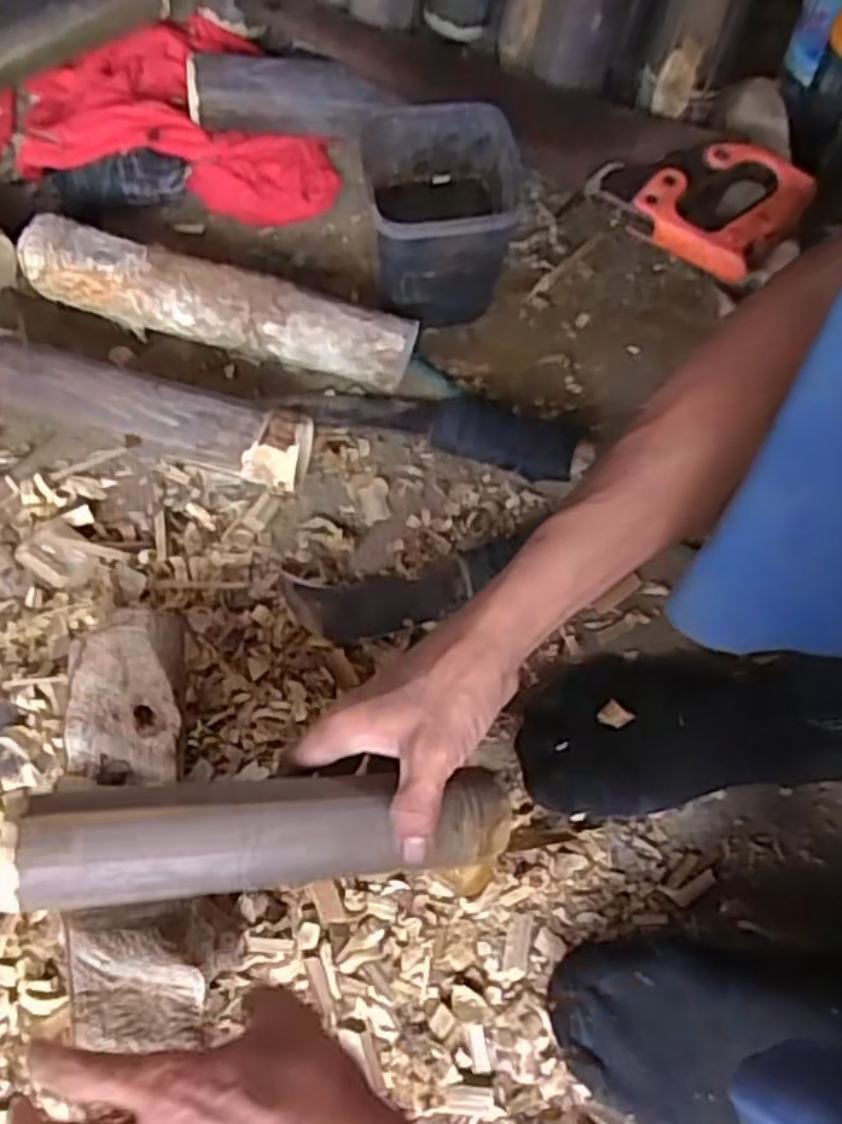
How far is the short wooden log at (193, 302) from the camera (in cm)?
67.9
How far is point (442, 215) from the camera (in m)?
0.63
